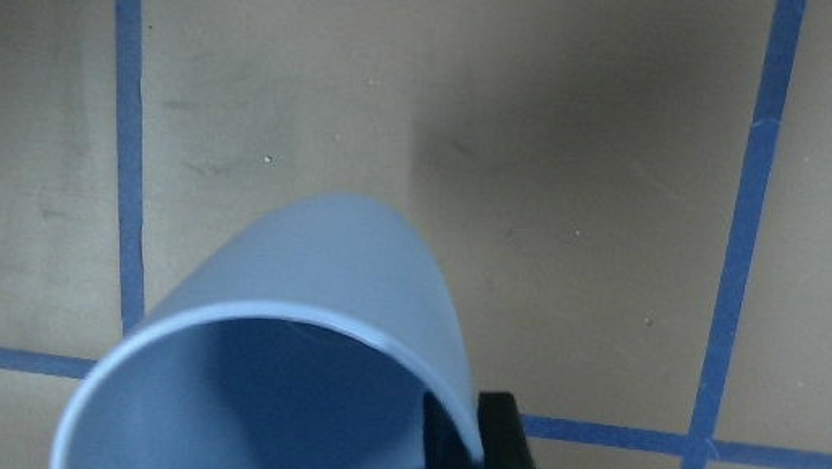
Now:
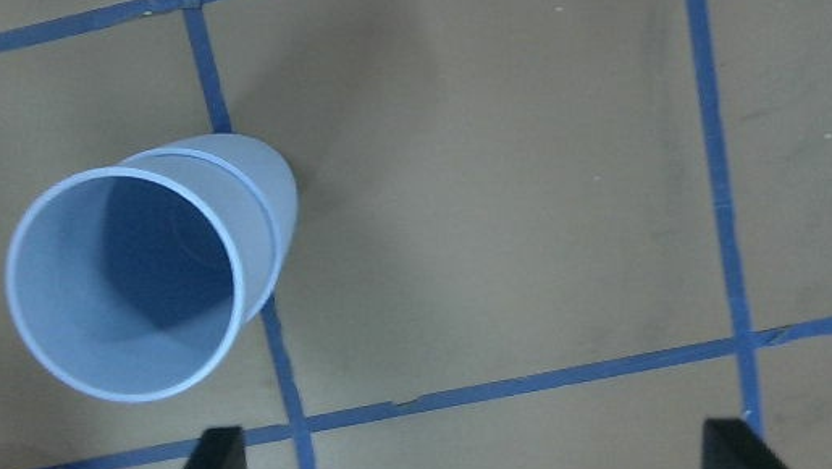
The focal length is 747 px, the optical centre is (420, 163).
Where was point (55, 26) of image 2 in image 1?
out of view
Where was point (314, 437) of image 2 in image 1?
out of view
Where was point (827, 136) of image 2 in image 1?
[268, 159]
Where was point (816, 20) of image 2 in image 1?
[276, 6]
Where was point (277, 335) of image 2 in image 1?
out of view
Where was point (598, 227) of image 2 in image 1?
out of view
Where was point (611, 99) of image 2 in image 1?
[9, 27]
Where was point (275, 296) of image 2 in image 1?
out of view
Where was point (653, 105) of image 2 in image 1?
[59, 51]
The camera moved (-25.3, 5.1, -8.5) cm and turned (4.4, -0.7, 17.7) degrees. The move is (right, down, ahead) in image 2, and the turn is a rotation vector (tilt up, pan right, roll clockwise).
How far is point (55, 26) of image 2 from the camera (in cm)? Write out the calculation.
Match in image 1: out of view, so can't triangulate
Depth by eye ≈ 37.2 cm
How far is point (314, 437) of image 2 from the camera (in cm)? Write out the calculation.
Match in image 1: out of view, so can't triangulate
Depth by eye ≈ 41.4 cm
